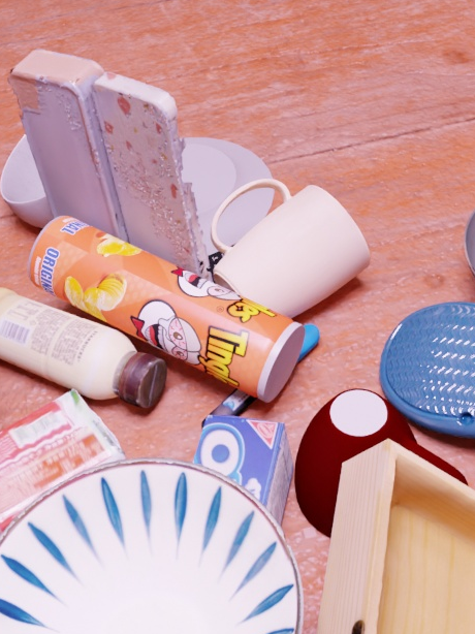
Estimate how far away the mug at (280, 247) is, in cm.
74.9
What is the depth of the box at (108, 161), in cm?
73.3
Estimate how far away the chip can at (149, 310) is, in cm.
71.6
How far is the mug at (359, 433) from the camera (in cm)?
61.2
